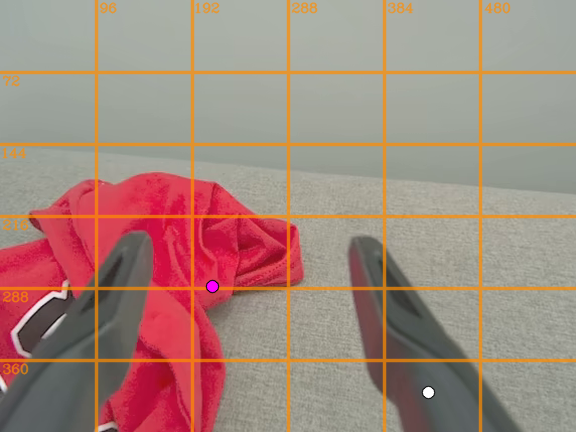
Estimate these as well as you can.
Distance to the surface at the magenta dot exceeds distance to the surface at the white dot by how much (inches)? Approximately 7.0 inches
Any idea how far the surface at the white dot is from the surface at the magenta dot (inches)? Approximately 7.4 inches
